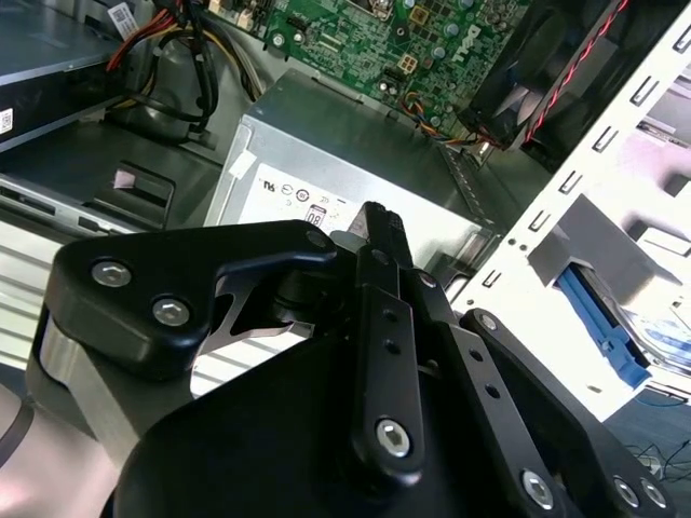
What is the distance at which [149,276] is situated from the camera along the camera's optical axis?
7.7cm

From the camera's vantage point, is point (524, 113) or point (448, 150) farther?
point (448, 150)

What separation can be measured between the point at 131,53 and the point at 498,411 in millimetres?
342

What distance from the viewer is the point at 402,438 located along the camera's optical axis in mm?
63

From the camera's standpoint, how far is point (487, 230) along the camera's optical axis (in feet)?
0.728

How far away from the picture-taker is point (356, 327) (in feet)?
0.288

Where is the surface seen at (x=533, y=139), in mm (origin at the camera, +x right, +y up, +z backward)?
(88, 54, -198)

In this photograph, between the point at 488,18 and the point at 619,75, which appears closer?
the point at 619,75

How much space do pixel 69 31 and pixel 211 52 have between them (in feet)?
0.297

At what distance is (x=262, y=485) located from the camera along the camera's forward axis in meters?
0.057

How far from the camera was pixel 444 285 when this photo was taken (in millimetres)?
227

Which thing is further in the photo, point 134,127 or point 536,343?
point 536,343

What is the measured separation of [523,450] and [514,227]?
6.01 inches

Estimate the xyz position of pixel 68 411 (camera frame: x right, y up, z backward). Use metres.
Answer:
(-0.053, -0.030, -0.081)

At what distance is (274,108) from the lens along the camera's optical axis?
8.75 inches

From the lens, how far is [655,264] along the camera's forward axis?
0.259m

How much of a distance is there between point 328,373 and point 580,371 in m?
0.510

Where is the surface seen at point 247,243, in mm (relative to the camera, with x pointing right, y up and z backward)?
(-22, 3, -98)

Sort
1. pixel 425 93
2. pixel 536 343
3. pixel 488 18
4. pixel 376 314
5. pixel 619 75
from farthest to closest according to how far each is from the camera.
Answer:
1. pixel 536 343
2. pixel 425 93
3. pixel 488 18
4. pixel 619 75
5. pixel 376 314

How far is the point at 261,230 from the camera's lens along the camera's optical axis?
105mm

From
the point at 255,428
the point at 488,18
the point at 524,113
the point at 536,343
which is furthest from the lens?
the point at 536,343

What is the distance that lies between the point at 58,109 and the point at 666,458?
2.516m

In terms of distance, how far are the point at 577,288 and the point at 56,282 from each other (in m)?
0.369
